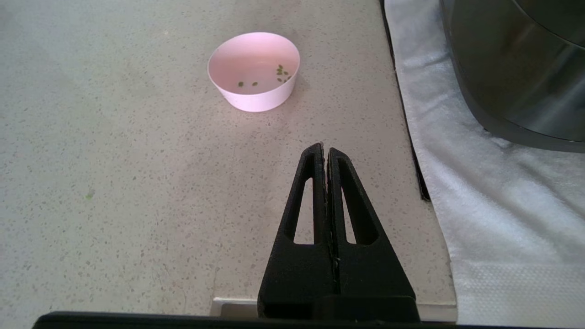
**Question:** Could you figure out which of the pink bowl at (254,71) and the spot at pixel (34,230) is farther away?
**Answer:** The pink bowl at (254,71) is more distant.

**Question:** Need depth of the spot at pixel (344,47) from the camera. Measure in centimetres.
**Answer:** Around 44.9 cm.

**Question:** Any idea how far the spot at pixel (368,112) is from the pink bowl at (254,71)? Measure in centimetres.
**Answer:** It's about 16.6 cm.

**Question:** distance the spot at pixel (344,47) and the spot at pixel (469,38)
Measure in centimetres.
**Answer:** The distance is about 20.5 cm.

**Question:** The spot at pixel (368,112) or the spot at pixel (192,35): which one is farther away from the camera?
**Answer:** The spot at pixel (192,35) is further away.

**Question:** If you measured from the camera, would the spot at pixel (297,84) or the spot at pixel (512,249) be closer?
**Answer:** The spot at pixel (512,249) is nearer.

